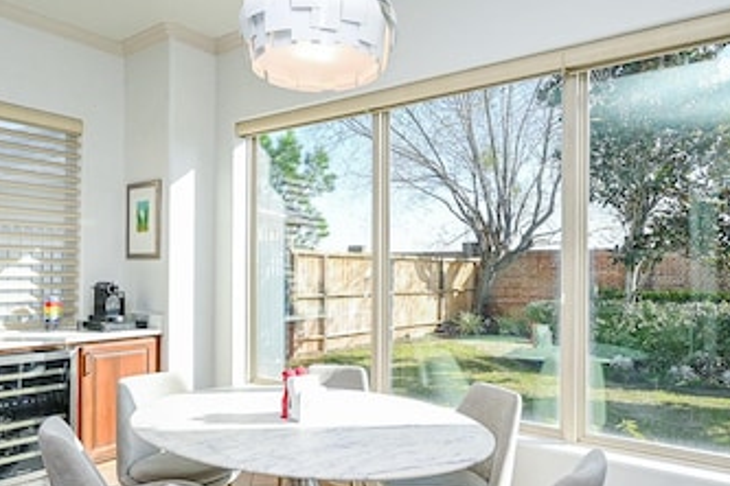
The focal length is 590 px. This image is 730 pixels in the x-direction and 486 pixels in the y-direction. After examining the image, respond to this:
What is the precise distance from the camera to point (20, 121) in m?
4.01

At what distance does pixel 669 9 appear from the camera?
2547 millimetres

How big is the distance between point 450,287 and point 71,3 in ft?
9.76

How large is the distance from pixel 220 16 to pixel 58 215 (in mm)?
1787

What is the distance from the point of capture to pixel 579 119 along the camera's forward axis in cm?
287

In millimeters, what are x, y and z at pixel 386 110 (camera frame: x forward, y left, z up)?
(3591, -138, 785)

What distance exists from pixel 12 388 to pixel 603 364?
321cm

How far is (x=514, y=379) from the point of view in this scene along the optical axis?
3.03m

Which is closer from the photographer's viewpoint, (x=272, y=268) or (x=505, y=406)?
(x=505, y=406)

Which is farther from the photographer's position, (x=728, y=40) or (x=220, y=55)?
(x=220, y=55)

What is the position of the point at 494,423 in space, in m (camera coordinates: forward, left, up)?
(2.42, -0.54, -0.76)

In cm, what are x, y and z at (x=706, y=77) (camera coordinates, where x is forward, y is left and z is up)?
(258, -149, 71)

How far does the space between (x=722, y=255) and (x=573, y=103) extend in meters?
0.97

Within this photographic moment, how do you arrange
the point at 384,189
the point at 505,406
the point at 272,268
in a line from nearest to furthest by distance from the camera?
1. the point at 505,406
2. the point at 384,189
3. the point at 272,268

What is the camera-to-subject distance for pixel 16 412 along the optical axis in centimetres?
338

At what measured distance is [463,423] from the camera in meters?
2.12

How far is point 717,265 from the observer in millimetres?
2508

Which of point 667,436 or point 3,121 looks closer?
point 667,436

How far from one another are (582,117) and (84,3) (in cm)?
312

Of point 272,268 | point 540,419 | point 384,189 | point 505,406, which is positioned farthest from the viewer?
point 272,268

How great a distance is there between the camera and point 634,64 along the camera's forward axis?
109 inches

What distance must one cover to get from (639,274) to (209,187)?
9.93 ft

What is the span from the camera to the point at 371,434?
195cm
